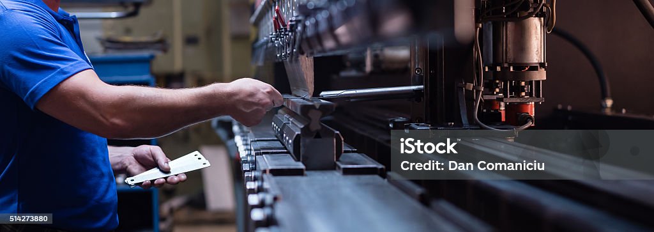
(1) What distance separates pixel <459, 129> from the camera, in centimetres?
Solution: 179.0
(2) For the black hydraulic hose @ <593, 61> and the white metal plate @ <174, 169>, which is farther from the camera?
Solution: black hydraulic hose
